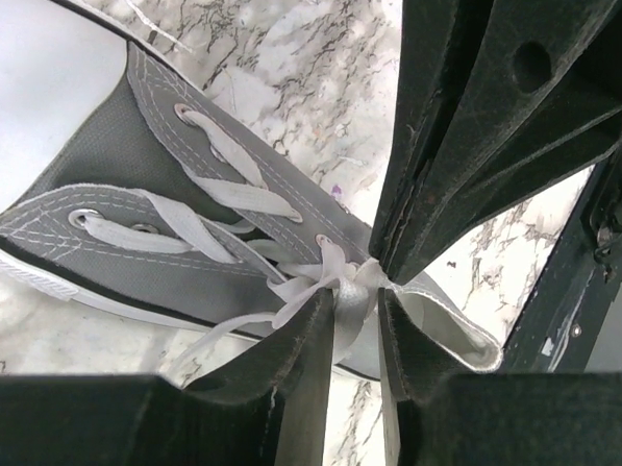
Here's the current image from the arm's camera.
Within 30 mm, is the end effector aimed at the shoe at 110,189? no
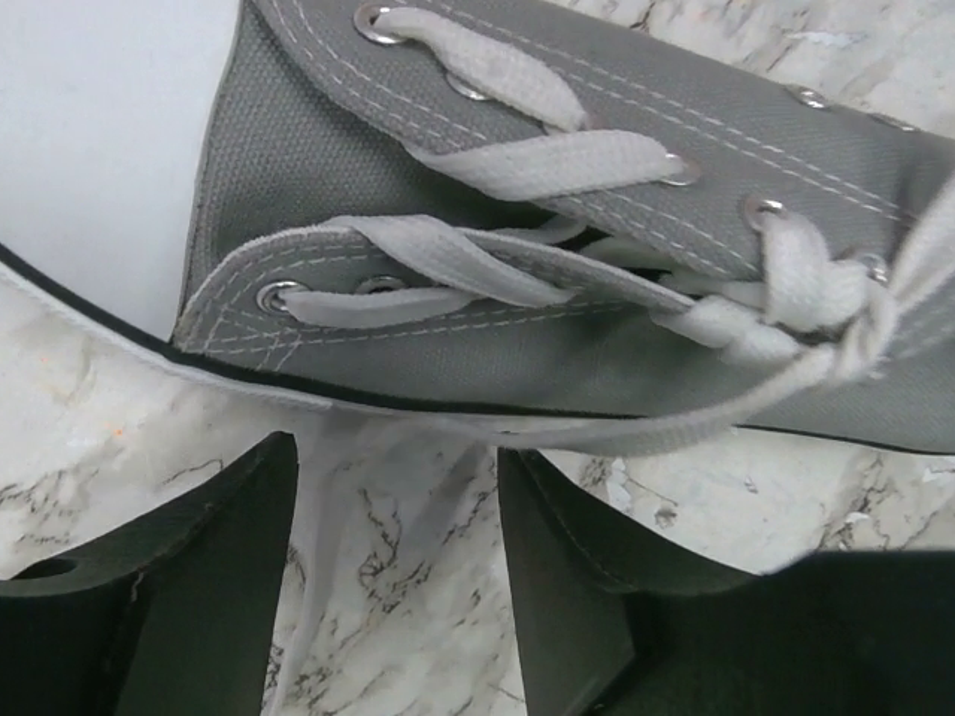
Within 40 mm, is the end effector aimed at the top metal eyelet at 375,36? no
